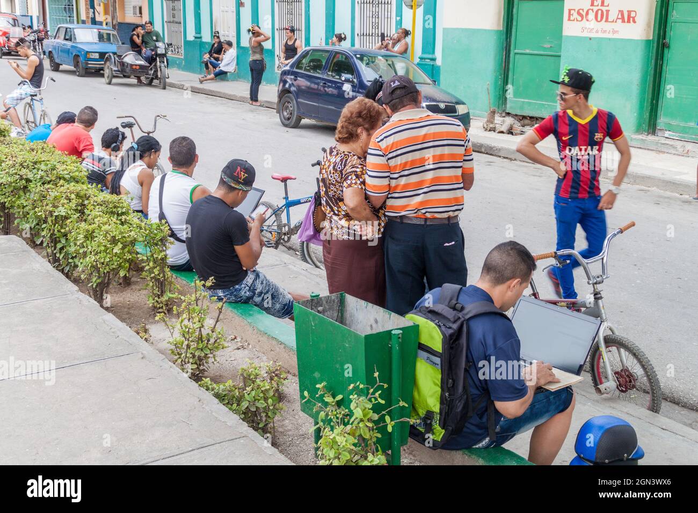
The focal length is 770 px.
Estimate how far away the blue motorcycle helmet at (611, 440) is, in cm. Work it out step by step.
Opposite edges: (574, 450), (643, 449)
Physical size: about 27.2 cm
Apparent size = sqrt((643 - 574)^2 + (450 - 449)^2) = 69 px
Distance = focal length * physical size / apparent size = 770 * 27.2 / 69 = 303.5 cm
